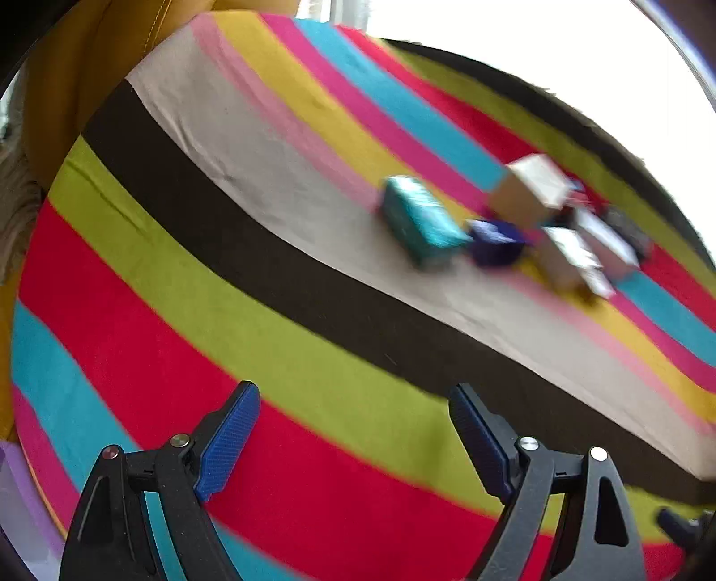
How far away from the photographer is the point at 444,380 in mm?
148

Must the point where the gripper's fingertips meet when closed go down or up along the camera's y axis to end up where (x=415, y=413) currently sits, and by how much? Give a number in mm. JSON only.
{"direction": "down", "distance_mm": 22}

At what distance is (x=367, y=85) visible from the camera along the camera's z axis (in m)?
0.214

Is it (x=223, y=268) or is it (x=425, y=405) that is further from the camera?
(x=223, y=268)

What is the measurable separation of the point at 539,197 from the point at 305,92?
21.5 cm

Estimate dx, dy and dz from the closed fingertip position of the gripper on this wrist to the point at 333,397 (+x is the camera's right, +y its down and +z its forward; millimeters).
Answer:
(-10, 12, 7)

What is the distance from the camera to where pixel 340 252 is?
0.187 m

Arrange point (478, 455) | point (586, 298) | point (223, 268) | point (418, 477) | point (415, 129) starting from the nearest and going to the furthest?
point (478, 455) → point (418, 477) → point (223, 268) → point (586, 298) → point (415, 129)

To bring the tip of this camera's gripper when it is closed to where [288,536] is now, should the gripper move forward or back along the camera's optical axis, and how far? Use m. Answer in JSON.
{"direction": "back", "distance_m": 0.034}

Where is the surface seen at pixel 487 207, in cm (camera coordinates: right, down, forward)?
(13.3, -9.7, 23.9)

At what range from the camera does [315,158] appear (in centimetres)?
18.9

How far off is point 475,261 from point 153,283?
23.2 cm

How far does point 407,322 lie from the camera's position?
0.545ft

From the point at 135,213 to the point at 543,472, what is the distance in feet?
0.755

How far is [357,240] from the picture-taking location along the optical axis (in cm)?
19.4

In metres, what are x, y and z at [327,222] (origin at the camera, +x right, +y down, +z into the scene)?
(-0.018, -0.059, 0.193)

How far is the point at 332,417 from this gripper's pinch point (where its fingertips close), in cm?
2.4

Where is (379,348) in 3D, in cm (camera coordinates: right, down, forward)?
(1.5, 2.4, 15.5)

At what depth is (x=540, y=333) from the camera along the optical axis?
0.173 m

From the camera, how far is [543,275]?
0.670 ft

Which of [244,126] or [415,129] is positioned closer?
[244,126]

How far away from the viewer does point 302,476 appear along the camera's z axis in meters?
0.115

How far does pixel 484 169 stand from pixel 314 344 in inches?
10.29

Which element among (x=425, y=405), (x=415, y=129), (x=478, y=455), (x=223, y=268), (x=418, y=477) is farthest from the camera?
(x=415, y=129)

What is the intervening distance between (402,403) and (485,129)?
1.087ft

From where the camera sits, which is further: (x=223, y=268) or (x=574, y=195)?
(x=574, y=195)

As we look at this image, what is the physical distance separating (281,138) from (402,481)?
0.231m
